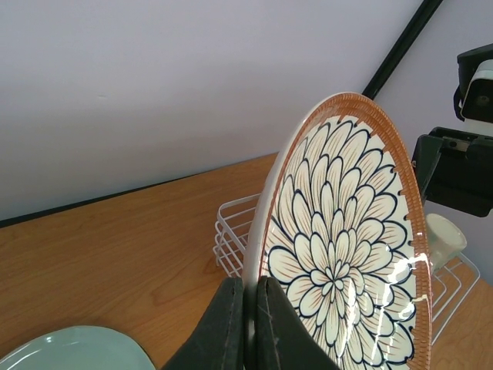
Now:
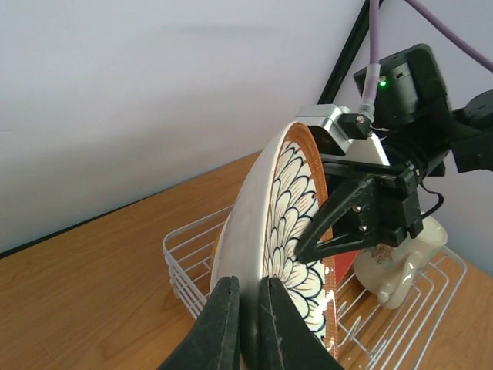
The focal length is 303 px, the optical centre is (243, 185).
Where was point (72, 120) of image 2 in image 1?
[151, 95]
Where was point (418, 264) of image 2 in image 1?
[437, 263]
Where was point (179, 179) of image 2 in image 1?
[220, 163]
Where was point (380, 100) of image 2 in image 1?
moved
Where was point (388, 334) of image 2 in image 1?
hidden
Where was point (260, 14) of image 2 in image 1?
[320, 21]
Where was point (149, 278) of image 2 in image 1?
[193, 245]
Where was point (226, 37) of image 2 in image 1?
[287, 39]
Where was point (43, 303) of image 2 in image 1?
[105, 251]
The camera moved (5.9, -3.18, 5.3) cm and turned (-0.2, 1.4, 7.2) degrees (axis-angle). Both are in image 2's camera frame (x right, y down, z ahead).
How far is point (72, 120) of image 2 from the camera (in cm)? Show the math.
In image 1: (151, 95)
Lens distortion: small
Without the rotation = (151, 95) rotated by (0.2, -1.4, -7.2) degrees = (132, 106)
Disparity in x = 132 - 72 = 60 px
Pixels from centre = 132 - 243 = -111 px
Depth = (focal length · move right - pixels from centre · move ahead) / disparity = (303 · 5.9 - (-111) · 5.3) / 60 = (1787.7 - (-588.3)) / 60 = 2376 / 60 = 39.6 cm
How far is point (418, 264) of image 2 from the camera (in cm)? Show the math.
In image 1: (437, 263)
Lens distortion: small
Without the rotation = (437, 263) rotated by (0.2, -1.4, -7.2) degrees = (435, 237)
Disparity in y = 237 - 264 = -27 px
Pixels from centre = 237 - 185 = 52 px
Depth = (focal length · move down - pixels from centre · move ahead) / disparity = (303 · (-3.18) - 52 · 5.3) / (-27) = (-963.54 - 275.6) / (-27) = -1239.14 / (-27) = 45.9 cm
